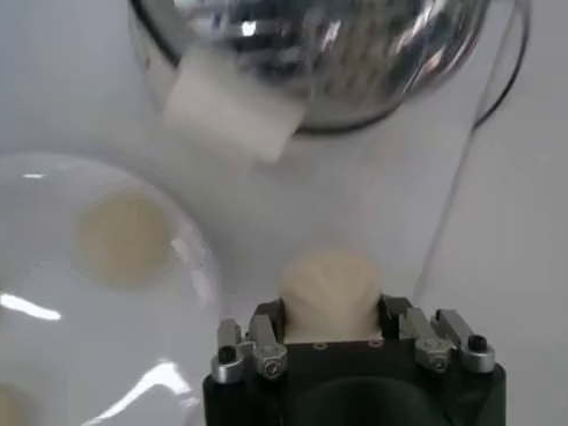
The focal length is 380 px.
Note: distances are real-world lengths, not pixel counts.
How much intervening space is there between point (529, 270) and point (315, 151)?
0.434m

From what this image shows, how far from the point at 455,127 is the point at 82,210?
520 mm

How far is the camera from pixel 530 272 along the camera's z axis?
617 millimetres

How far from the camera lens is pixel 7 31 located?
1.289 feet

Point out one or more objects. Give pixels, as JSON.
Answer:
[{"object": "shiny steamer basket", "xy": [323, 52]}, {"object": "baozi", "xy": [329, 289]}]

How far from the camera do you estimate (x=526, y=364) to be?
1.971ft

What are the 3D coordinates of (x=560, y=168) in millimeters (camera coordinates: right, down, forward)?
(502, -81, 651)

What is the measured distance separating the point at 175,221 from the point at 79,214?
0.090 m

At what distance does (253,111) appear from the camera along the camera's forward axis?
263 mm

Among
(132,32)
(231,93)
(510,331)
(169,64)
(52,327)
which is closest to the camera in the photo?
(231,93)

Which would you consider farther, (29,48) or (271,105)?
(29,48)

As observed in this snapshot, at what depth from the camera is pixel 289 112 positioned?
26.9 centimetres

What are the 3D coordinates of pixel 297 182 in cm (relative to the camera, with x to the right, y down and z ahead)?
(1.9, -3.9, 48.8)

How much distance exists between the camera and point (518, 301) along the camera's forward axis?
1.980 ft

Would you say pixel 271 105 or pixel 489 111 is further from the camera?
pixel 489 111

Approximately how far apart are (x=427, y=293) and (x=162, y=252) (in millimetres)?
365

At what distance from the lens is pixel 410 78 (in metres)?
0.300

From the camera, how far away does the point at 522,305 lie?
606 millimetres
